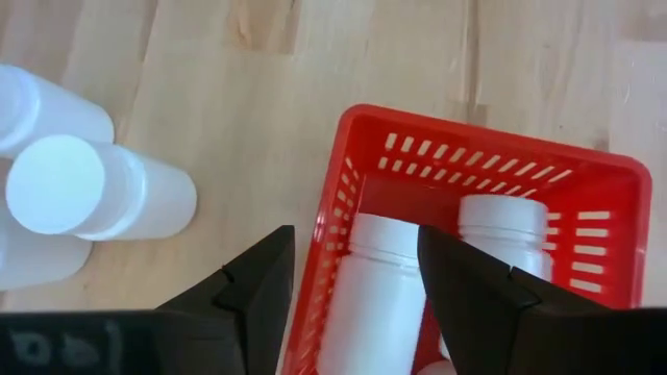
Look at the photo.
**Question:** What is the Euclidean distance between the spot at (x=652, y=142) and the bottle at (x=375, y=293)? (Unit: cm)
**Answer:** 17.2 cm.

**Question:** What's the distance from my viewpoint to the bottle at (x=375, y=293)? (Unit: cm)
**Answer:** 13.4 cm.

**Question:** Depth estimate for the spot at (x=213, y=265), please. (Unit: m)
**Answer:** 0.180 m.

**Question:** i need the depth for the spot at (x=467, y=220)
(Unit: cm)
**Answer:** 15.0 cm.

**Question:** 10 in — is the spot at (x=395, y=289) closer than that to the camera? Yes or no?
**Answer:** Yes.

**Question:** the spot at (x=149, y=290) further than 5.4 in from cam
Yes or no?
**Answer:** Yes.

